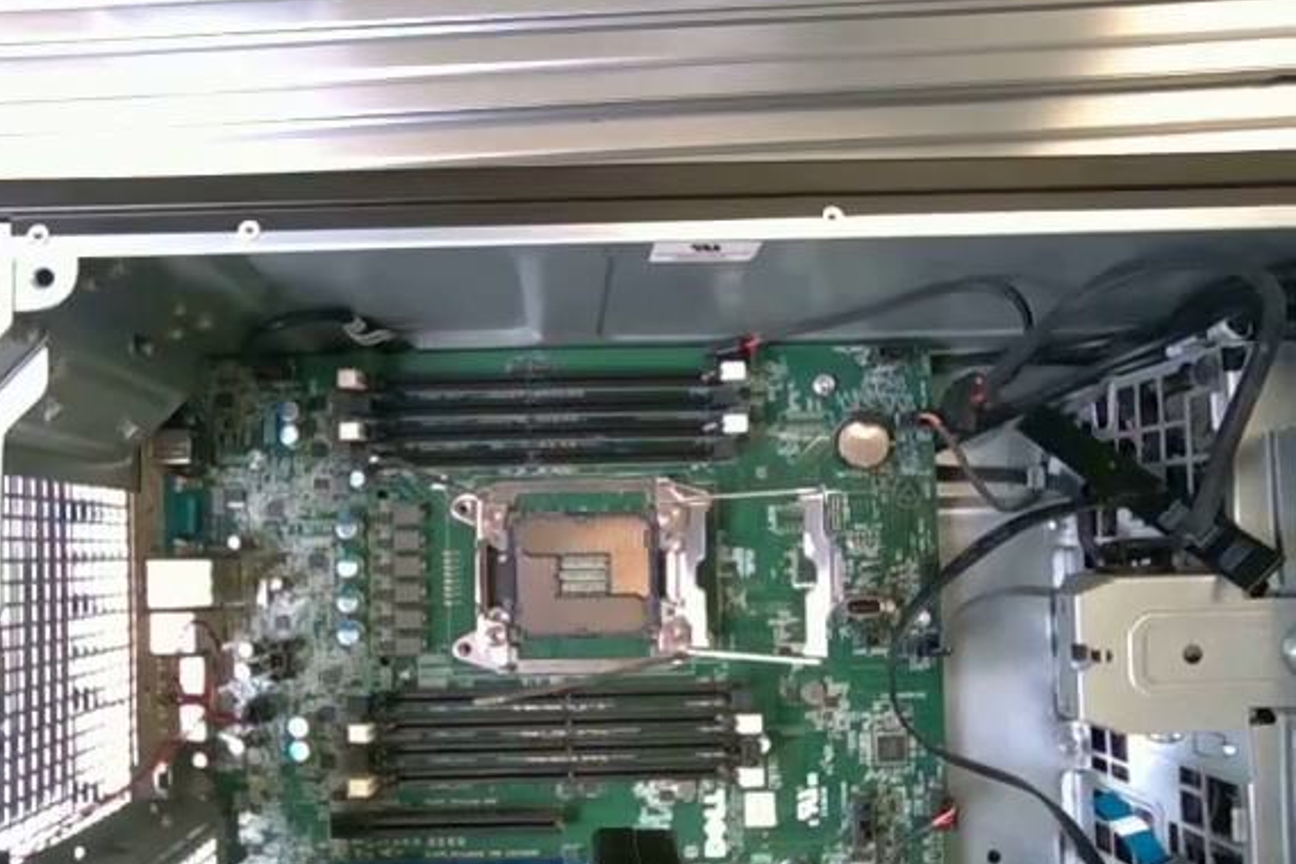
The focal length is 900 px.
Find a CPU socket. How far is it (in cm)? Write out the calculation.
Pixel: (585, 585)
Endpoints: (476, 576), (694, 576)
Apparent size = 694 − 476 = 218 px
Actual size ≈ 8.6 cm
Distance from the camera = focal length × actual size / apparent size = 900 × 8.6 / 218 = 35.5 cm
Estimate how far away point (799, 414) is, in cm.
36.0
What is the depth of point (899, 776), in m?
0.35
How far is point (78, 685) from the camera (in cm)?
28.6
